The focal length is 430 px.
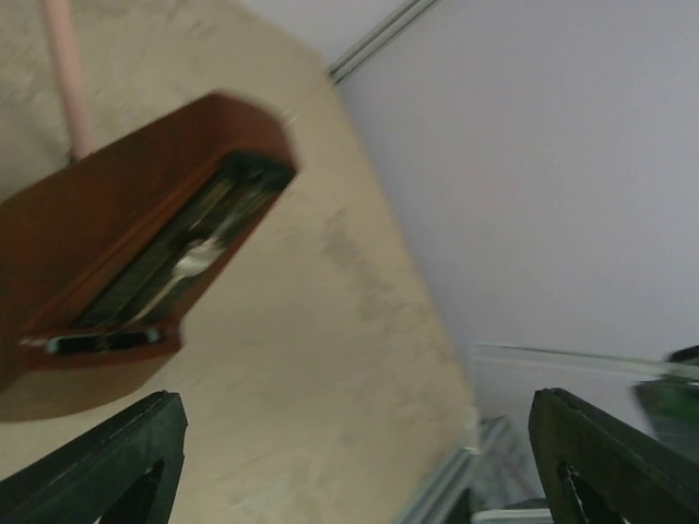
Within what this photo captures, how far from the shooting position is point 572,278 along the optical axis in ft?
2.161

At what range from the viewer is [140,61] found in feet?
1.355

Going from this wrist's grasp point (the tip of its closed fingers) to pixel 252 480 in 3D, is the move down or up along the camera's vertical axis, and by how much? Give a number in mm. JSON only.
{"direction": "down", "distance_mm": 128}

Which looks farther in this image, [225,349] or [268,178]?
[225,349]

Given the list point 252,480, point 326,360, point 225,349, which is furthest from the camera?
point 326,360

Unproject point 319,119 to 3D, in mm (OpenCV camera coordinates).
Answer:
(-50, -229, 680)

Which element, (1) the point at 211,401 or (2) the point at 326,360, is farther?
(2) the point at 326,360

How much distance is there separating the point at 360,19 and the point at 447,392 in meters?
0.656

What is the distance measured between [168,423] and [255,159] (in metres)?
0.094

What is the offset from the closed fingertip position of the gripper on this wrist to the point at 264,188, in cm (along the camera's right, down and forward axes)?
(-3.4, -6.2, 6.7)

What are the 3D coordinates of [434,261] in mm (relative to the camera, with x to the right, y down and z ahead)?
(150, -3, 770)

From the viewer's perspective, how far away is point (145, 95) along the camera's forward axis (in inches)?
15.75

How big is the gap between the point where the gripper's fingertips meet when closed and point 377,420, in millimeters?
392

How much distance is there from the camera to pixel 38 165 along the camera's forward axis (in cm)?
29.1

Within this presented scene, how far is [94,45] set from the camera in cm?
37.8

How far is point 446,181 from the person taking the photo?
754 mm

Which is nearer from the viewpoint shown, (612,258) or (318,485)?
(318,485)

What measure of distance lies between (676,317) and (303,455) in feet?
1.831

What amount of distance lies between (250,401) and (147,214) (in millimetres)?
230

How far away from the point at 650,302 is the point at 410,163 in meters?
0.442

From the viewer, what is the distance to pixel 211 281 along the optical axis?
218 millimetres

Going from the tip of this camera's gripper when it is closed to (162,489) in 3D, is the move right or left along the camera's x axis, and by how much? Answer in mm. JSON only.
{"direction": "left", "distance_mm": 39}

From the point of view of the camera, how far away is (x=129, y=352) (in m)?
0.219

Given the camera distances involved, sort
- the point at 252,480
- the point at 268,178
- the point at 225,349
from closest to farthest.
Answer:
the point at 268,178 < the point at 252,480 < the point at 225,349

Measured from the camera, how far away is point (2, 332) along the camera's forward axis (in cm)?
18.4

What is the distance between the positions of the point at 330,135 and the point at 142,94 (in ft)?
1.092

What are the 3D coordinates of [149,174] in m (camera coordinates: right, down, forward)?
(-0.074, -0.033, 0.156)
